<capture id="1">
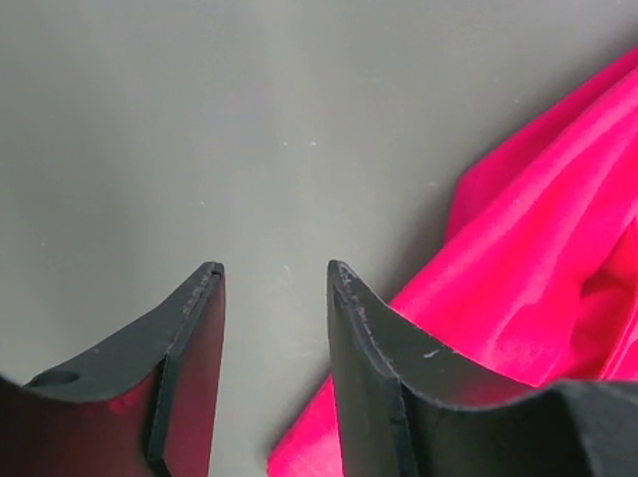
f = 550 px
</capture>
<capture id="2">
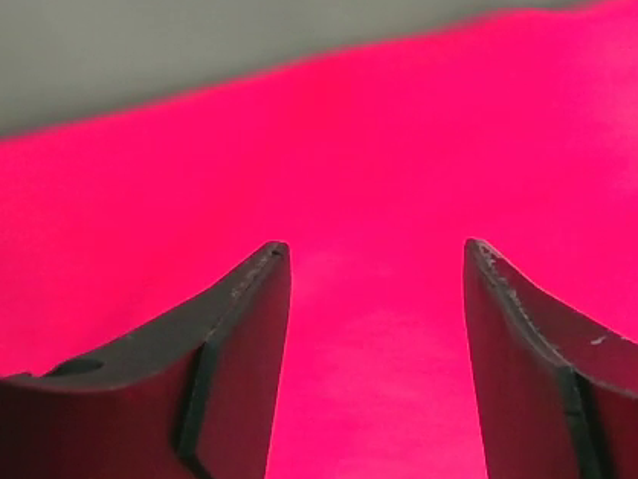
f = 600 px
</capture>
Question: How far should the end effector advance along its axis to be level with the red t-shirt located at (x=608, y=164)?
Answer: 9.1 cm.

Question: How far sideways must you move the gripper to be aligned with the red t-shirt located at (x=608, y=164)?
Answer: 10.1 cm right.

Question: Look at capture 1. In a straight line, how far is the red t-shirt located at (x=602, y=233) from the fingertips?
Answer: 20.0 cm.

